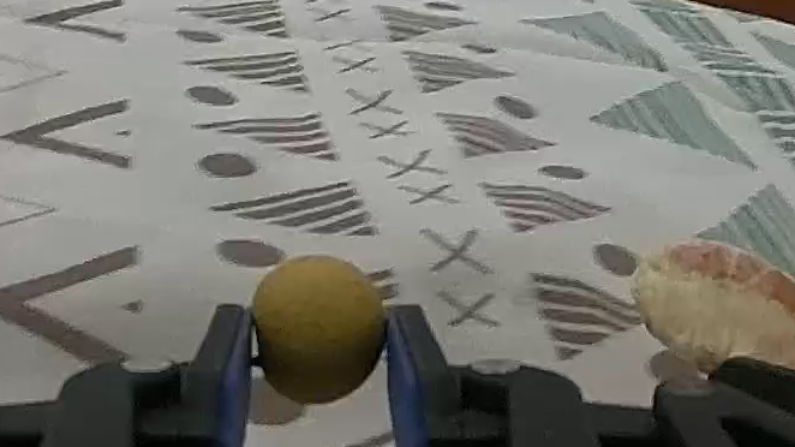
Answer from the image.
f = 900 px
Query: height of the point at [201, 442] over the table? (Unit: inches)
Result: Approximately 3.3in.
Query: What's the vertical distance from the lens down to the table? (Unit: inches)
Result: Approximately 6.5in.
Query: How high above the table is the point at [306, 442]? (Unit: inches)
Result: Approximately 0.0in.
